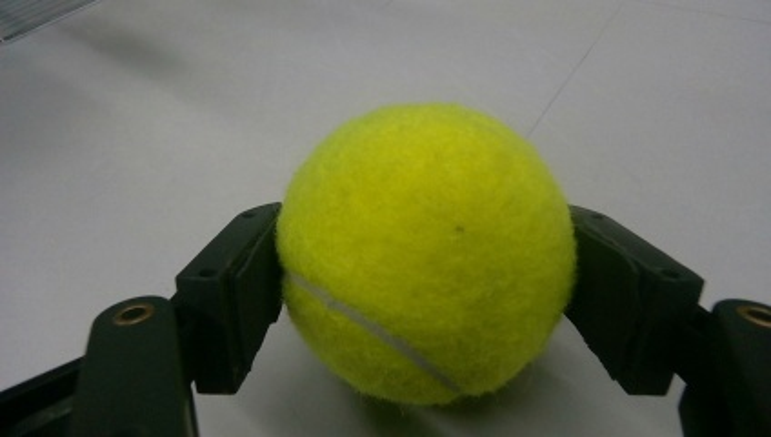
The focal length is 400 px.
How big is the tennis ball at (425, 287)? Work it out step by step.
Real span ≈ 5.2 cm
Edges: (425, 104), (425, 403)
Span in the image = 403 - 104 = 299 px
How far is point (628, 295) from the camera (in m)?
0.070
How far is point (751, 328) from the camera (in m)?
0.059
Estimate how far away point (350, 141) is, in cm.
6.6
